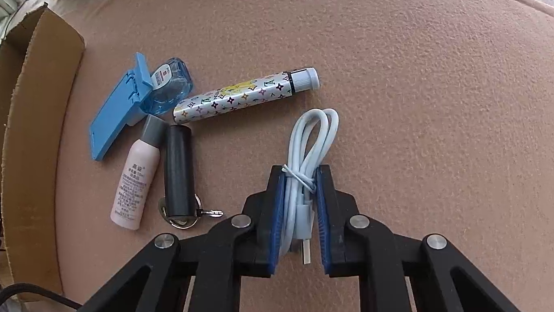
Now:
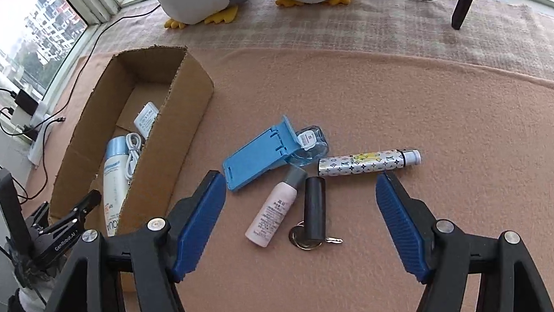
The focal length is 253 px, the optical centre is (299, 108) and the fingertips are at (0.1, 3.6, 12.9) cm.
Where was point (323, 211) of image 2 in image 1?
[189, 173]
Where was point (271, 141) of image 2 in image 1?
[126, 88]
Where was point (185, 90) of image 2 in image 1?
[47, 53]
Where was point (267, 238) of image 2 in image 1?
[133, 218]
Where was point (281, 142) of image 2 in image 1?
[135, 87]
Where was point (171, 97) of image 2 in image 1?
[28, 63]
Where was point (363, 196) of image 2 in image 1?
[243, 143]
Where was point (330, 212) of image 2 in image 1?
[203, 172]
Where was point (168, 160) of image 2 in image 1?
[41, 137]
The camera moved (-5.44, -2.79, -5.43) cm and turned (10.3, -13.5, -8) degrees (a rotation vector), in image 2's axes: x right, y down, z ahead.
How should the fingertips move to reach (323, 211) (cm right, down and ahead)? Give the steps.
Match in image 1: (189, 173)
Lens distortion: too large to triangulate
Depth by eye ≈ 18.0 cm
Right of the camera ≈ 1.8 cm
Down from the camera ≈ 7.9 cm
Offset = (right, down, depth) - fingertips = (1.8, 7.9, 18.0) - (0.1, 3.6, 12.9) = (1.7, 4.3, 5.1) cm
Between the fingers? no
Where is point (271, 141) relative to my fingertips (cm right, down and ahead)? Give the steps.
Match in image 1: (126, 88)
Lens distortion: too large to triangulate
Depth by eye ≈ 21.8 cm
Right of the camera = (x - centre x) * depth / focal length = (271 - 299) * 21.8 / 253 = -2.4 cm
Down from the camera = (y - centre y) * depth / focal length = (141 - 108) * 21.8 / 253 = 2.8 cm
Offset = (right, down, depth) - fingertips = (-2.4, 2.8, 21.8) - (0.1, 3.6, 12.9) = (-2.5, -0.8, 8.9) cm
Between the fingers? no
